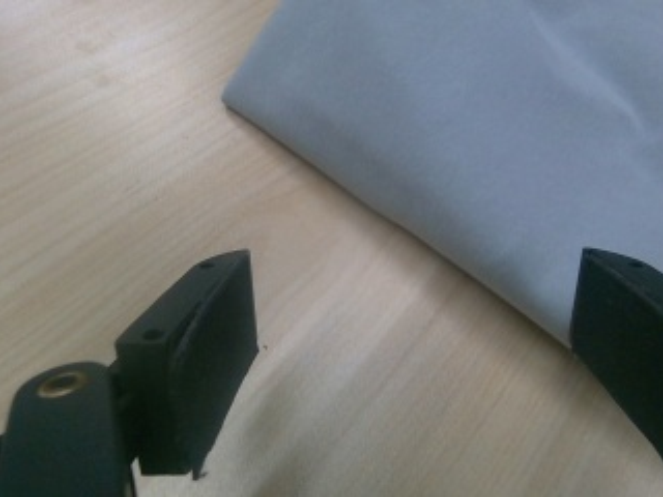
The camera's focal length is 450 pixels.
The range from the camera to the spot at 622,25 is 170 millimeters.
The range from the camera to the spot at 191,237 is 154 millimeters.
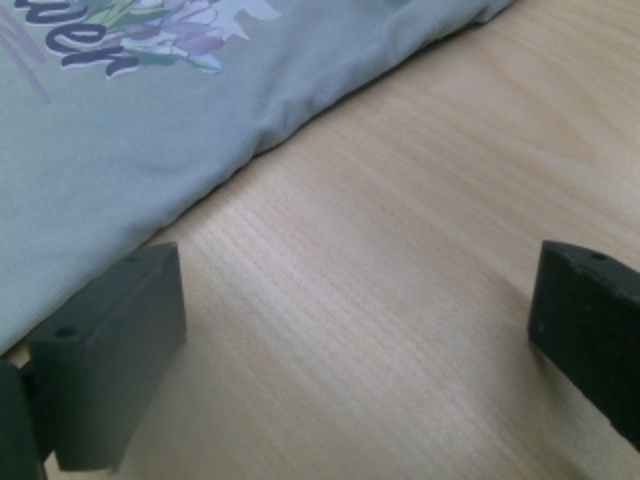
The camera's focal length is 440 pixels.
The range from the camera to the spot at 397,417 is 93 millimeters.
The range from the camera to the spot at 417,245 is 113 millimeters.
